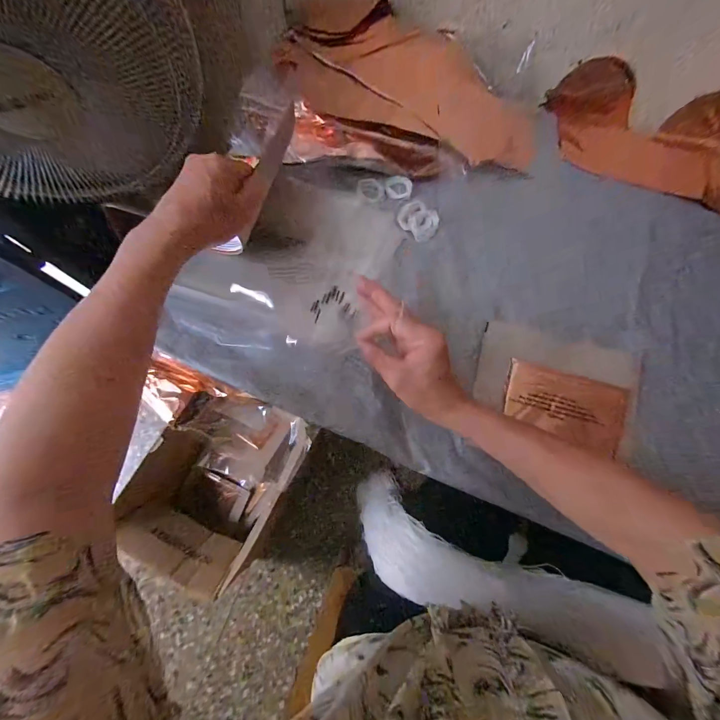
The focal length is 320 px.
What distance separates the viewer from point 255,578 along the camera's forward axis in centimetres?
94.2

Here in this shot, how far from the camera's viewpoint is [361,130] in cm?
45.4

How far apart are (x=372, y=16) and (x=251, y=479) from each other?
3.425 feet

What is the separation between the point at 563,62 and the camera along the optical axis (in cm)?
47.4

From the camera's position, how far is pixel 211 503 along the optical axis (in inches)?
35.71

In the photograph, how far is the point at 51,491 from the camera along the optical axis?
19.3cm

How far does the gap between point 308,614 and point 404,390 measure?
38.50 inches

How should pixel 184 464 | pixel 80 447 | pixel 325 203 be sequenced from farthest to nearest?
pixel 184 464 → pixel 325 203 → pixel 80 447

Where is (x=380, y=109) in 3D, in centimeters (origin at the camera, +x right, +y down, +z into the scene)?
(2.9, -35.8, 45.1)

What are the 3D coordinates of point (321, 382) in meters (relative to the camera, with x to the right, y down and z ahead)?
(-0.046, 0.027, 0.379)

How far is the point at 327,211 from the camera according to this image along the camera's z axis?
44.8 cm

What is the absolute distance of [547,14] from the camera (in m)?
0.44

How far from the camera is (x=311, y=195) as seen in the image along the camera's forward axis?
44.7 centimetres

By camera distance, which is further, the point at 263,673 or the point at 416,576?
the point at 263,673

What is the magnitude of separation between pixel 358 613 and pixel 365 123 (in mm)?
1190

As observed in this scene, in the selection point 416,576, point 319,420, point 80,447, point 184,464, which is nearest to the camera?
point 80,447

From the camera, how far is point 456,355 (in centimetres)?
40.3

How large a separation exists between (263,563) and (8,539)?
0.95 m

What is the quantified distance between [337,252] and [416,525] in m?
0.41

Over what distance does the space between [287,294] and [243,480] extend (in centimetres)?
72.7

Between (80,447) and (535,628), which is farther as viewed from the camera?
(535,628)

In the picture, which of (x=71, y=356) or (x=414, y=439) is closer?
(x=71, y=356)

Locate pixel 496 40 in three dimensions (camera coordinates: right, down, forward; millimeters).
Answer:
(205, -481, 474)
